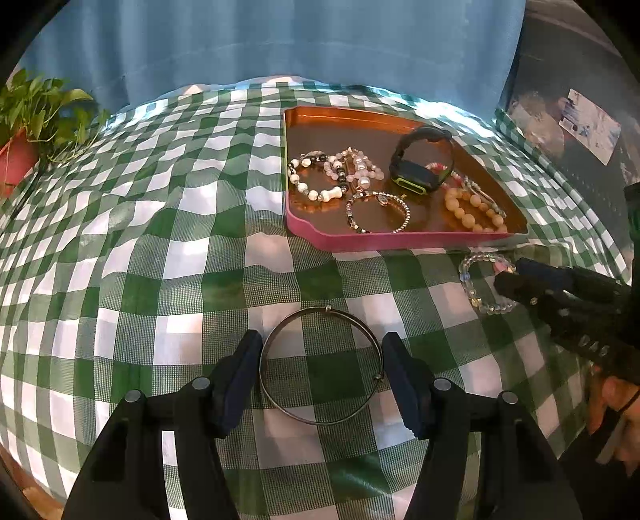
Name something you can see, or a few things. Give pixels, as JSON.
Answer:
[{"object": "blue curtain", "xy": [279, 40]}, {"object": "thin metal bangle", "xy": [322, 366]}]

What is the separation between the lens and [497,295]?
0.515 ft

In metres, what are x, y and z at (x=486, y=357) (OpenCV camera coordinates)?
(0.109, 0.057, 0.128)

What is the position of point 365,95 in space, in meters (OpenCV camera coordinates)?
(0.094, -0.368, 0.417)

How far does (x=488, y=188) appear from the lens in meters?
0.242

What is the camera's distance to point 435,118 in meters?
0.401

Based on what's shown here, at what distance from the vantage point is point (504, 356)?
0.421ft

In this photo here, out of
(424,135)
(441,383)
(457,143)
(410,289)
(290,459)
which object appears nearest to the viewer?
(441,383)

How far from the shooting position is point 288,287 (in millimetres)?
144

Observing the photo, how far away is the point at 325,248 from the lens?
0.162 meters

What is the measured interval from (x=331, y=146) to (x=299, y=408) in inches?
10.36

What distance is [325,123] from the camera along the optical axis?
1.004 feet

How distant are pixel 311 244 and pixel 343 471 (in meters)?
0.139

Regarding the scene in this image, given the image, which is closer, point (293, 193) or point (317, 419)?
point (317, 419)

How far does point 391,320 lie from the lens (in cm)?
14.0

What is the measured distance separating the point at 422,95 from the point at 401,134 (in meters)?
0.212

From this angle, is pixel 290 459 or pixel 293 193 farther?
pixel 293 193

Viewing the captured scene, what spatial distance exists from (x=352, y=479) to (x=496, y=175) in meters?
0.409
